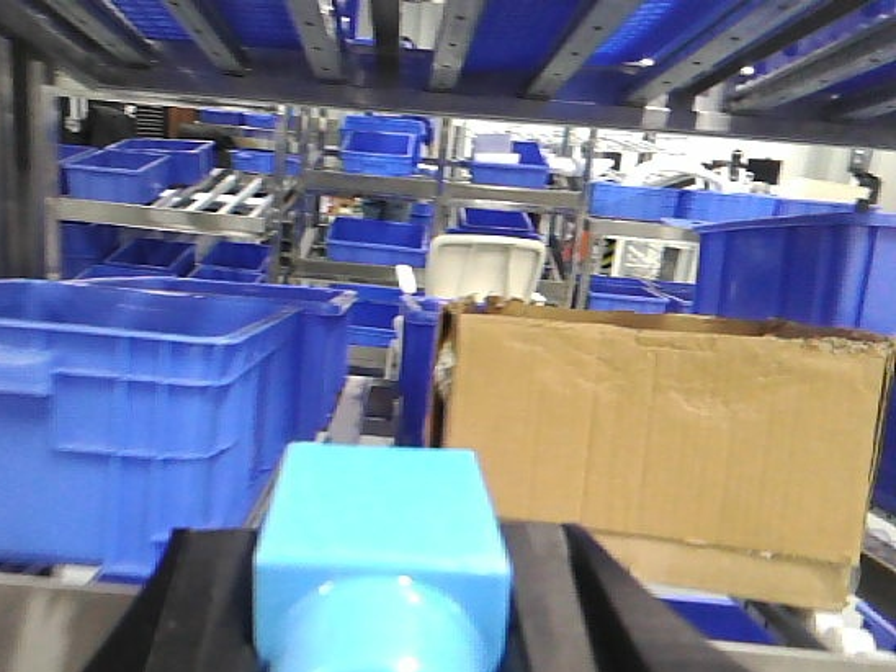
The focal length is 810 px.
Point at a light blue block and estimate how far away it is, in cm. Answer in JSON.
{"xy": [383, 542], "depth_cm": 9.7}
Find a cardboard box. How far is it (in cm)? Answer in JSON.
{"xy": [653, 432], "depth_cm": 57.8}
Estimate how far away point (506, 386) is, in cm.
58.7
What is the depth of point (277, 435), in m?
0.757
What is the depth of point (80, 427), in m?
0.511
